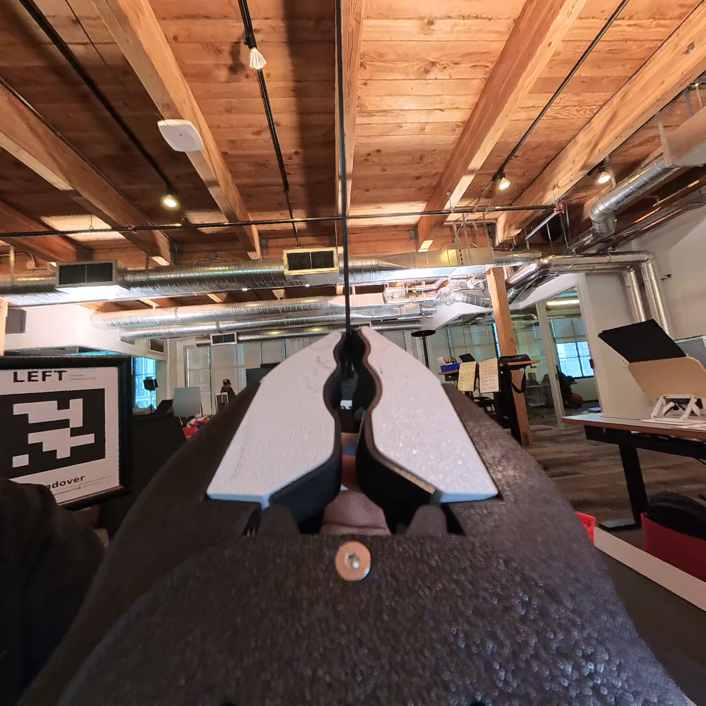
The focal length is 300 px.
Input: Depth of the red bin at [672, 542] from the viewer (meters)?
Output: 1.36
Input: Distance of the spot at pixel [616, 2] from the lens (meters)?
Output: 2.01
Input: Next: the spot at pixel [137, 200] or the desk at [630, 424], which is closer to the camera?
Output: desk at [630, 424]
